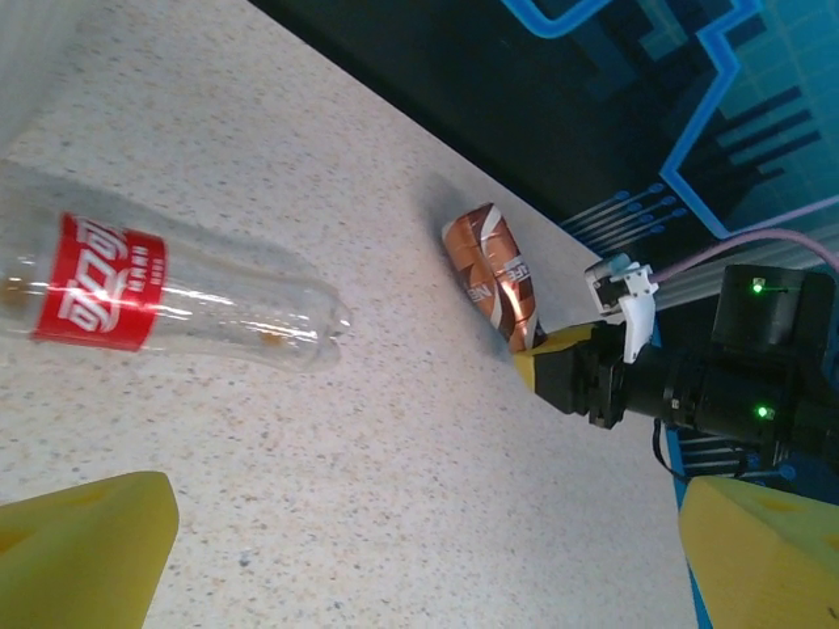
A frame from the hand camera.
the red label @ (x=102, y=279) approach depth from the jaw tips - 5.4 in
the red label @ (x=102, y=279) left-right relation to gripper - left
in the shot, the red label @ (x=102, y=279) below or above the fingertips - above
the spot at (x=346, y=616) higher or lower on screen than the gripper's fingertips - lower
